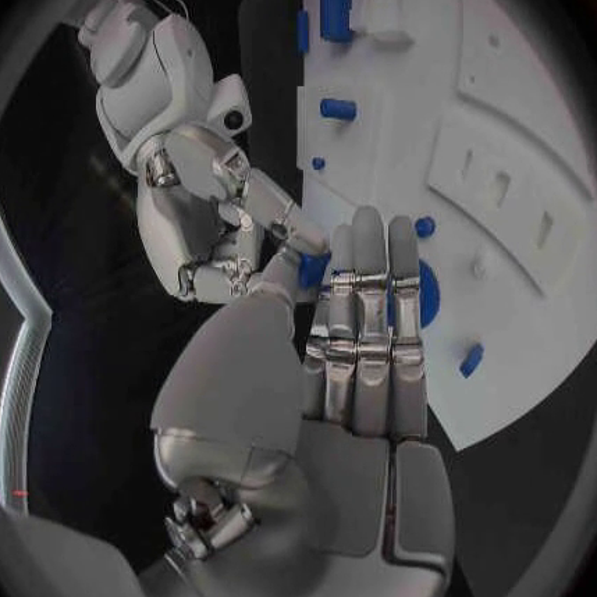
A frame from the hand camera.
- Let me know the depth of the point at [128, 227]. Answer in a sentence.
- From the lens, the point at [128, 227] is about 85.1cm away.
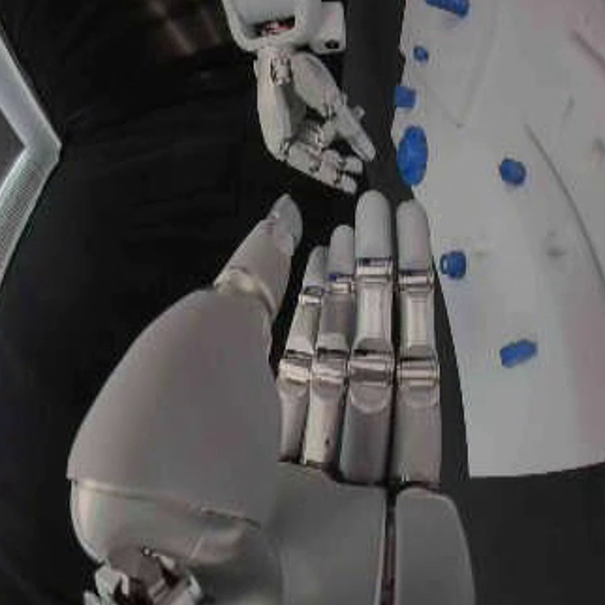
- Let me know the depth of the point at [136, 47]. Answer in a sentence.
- From the lens, the point at [136, 47] is about 80.8cm away.
